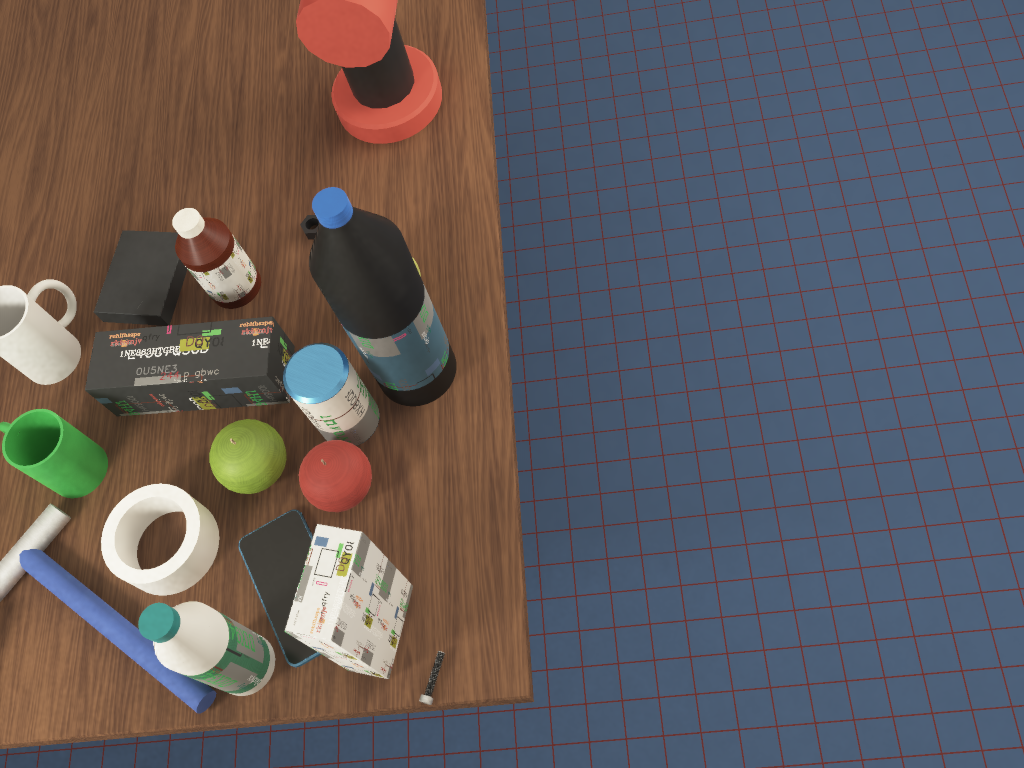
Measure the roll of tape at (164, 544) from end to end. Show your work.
True size ≈ 11.4 cm
Edges: (115, 507), (204, 574)
Size in the image = sqrt((204 - 115)^2 + (574 - 507)^2) = 111 px
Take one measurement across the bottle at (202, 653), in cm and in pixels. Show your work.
True size ≈ 6.0 cm
Edges: (192, 678), (219, 612)
Size in the image = sqrt((219 - 192)^2 + (678 - 612)^2) = 71 px
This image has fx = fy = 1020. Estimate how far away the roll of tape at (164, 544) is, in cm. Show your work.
Depth = focal length * true size / size in the image = 1020 * 11.4 / 111 = 104.8 cm
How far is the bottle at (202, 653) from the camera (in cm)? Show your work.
Depth = focal length * true size / size in the image = 1020 * 6.0 / 71 = 86.2 cm
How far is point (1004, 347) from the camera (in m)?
1.779
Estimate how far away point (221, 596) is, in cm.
103.4
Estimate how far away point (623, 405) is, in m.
1.838
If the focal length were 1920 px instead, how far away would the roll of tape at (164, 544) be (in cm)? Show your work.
Depth = focal length * true size / size in the image = 1920 * 11.4 / 111 = 197.2 cm
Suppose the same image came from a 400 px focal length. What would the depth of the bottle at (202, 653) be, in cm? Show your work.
Depth = focal length * true size / size in the image = 400 * 6.0 / 71 = 33.8 cm
